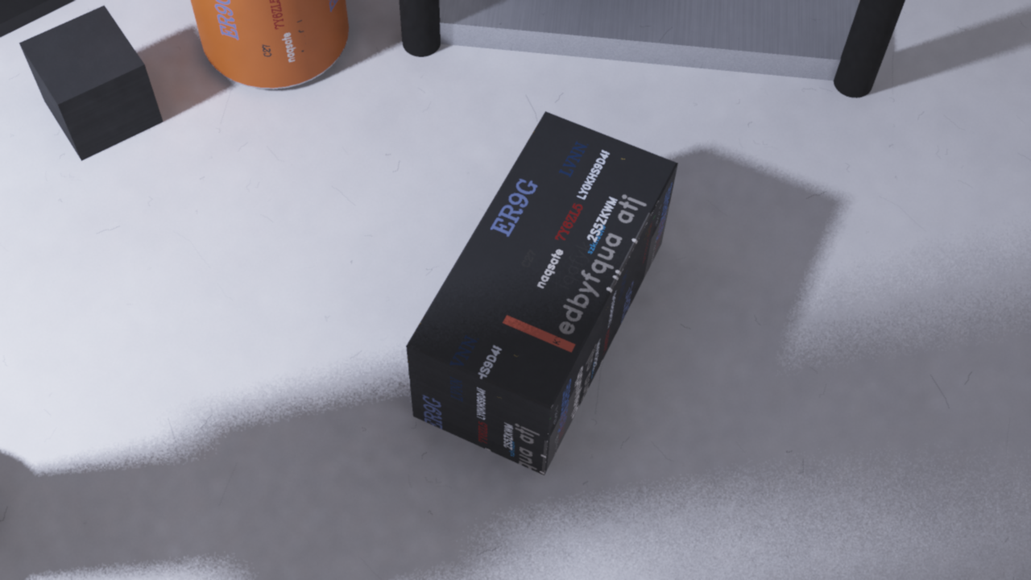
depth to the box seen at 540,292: 552 millimetres
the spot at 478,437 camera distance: 581 millimetres
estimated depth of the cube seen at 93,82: 630 millimetres
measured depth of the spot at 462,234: 643 millimetres
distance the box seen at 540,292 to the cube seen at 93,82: 237 millimetres
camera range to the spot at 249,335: 614 millimetres
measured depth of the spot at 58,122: 666 millimetres
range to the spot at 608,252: 562 millimetres
